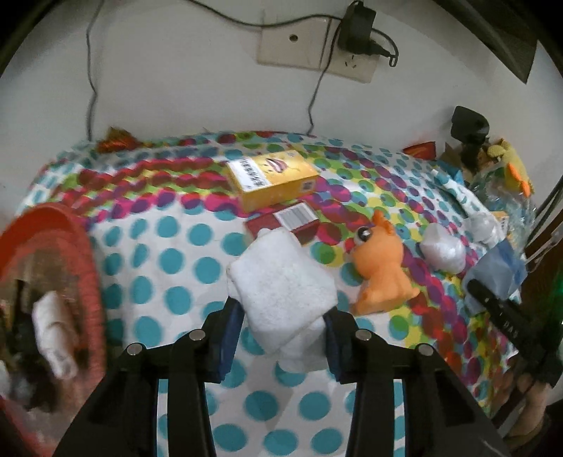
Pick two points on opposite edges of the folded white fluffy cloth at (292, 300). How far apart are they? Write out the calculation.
Physical size ≈ 4.8 cm
Edges: (253, 338), (326, 268)
Apparent size = √((326 − 253)² + (338 − 268)²) = 101 px
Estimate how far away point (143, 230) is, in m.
0.181
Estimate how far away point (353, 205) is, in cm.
24.6
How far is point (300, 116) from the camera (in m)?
0.299
